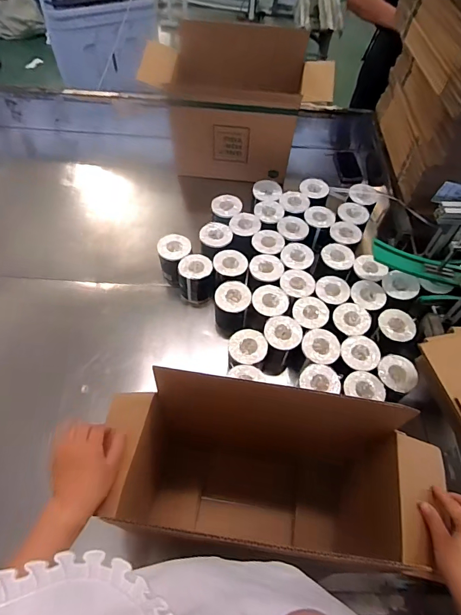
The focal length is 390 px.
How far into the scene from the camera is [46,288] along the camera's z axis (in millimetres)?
1090

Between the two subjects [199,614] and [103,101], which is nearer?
[199,614]

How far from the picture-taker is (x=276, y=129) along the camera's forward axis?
46.68 inches

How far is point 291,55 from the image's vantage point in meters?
1.15

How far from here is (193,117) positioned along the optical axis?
119.1cm

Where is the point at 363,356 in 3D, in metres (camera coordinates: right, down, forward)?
(0.321, 0.117, 0.954)

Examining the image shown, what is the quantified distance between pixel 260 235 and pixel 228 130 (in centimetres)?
36.2

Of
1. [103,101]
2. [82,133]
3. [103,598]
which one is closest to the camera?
[103,598]

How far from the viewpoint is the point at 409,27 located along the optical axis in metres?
1.03

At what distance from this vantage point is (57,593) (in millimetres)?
262

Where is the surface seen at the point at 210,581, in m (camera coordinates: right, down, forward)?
(-0.018, 0.238, 0.343)

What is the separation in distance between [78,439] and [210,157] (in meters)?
1.02

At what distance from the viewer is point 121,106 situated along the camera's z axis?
139.3 centimetres

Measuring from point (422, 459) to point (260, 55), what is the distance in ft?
3.72

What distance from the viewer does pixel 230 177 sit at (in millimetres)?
1366

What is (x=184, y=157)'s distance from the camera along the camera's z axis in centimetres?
130.7

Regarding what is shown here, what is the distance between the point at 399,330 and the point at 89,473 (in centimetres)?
79.4

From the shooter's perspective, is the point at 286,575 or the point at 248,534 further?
the point at 248,534

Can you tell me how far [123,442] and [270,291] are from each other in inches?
22.55

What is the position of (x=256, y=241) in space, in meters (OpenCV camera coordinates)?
(0.074, -0.190, 1.127)

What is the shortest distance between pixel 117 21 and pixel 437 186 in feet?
6.79

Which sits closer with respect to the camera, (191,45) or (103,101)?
(191,45)

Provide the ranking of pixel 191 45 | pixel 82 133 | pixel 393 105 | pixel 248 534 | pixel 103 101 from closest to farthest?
1. pixel 248 534
2. pixel 191 45
3. pixel 393 105
4. pixel 103 101
5. pixel 82 133
